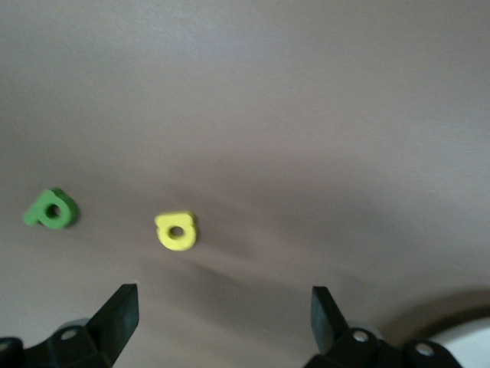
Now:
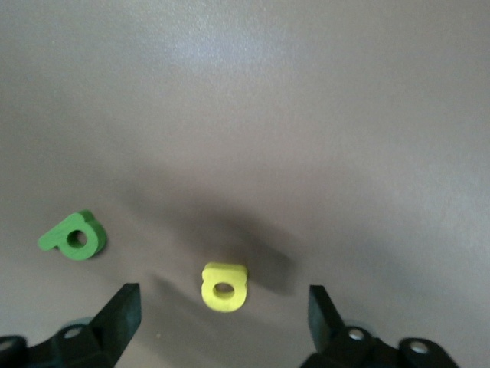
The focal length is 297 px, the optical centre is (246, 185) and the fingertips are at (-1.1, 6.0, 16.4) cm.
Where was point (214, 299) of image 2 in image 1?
[170, 240]
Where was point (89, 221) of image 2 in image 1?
[60, 196]
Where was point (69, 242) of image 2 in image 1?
[47, 215]
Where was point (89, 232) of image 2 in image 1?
[62, 205]
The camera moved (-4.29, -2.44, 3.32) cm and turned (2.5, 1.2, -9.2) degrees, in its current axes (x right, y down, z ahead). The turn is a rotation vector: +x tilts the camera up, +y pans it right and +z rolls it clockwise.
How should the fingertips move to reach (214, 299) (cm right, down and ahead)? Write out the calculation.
In image 1: (170, 240)
Lens distortion: small
With the camera's turn undone = (170, 240) rotated by (-2.5, -1.2, 9.2) degrees = (154, 240)
Disparity in x = 154 - 214 = -60 px
Pixels from centre = 154 - 246 = -92 px
Depth = (focal length * move right - pixels from centre * move ahead) / disparity = (297 * (-4.29) - (-92) * 3.32) / (-60) = (-1274.13 - (-305.44)) / (-60) = -968.69 / (-60) = 16.1 cm
Right of the camera = (x - centre x) * depth / focal length = (214 - 246) * 16.1 / 297 = -1.7 cm
Down from the camera = (y - centre y) * depth / focal length = (299 - 185) * 16.1 / 297 = 6.2 cm
From the fingertips = (right, down, depth) - fingertips = (-1.7, 6.2, 16.1) - (-1.1, 6.0, 16.4) = (-0.6, 0.2, -0.3) cm
Between the fingers? yes
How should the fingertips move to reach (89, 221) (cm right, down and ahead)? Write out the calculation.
In image 1: (60, 196)
Lens distortion: small
With the camera's turn undone = (60, 196) rotated by (-2.5, -1.2, 9.2) degrees = (51, 178)
Disparity in y = 178 - 221 = -43 px
Pixels from centre = 178 - 185 = -7 px
Depth = (focal length * move down - pixels from centre * move ahead) / disparity = (297 * (-2.44) - (-7) * 3.32) / (-43) = (-724.68 - (-23.24)) / (-43) = -701.44 / (-43) = 16.3 cm
Right of the camera = (x - centre x) * depth / focal length = (89 - 246) * 16.3 / 297 = -8.6 cm
Down from the camera = (y - centre y) * depth / focal length = (221 - 185) * 16.3 / 297 = 2.0 cm
From the fingertips = (right, down, depth) - fingertips = (-8.6, 2.0, 16.3) - (-1.1, 6.0, 16.4) = (-7.5, -4.0, -0.1) cm
Between the fingers? no
